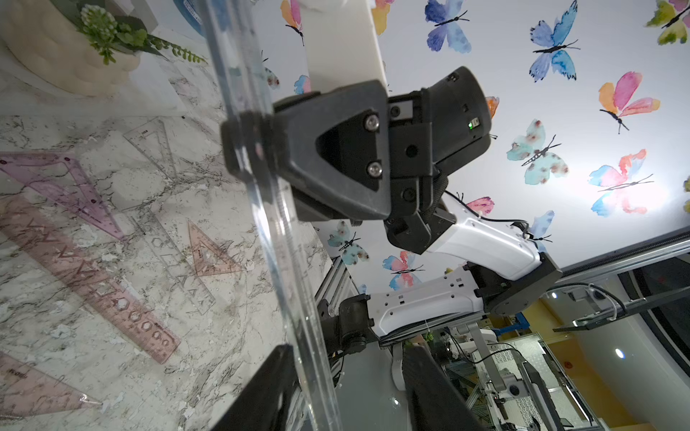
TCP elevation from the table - 28 cm
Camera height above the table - 34 cm
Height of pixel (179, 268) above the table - 0 cm
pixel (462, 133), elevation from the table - 37 cm
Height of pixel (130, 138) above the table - 0 cm
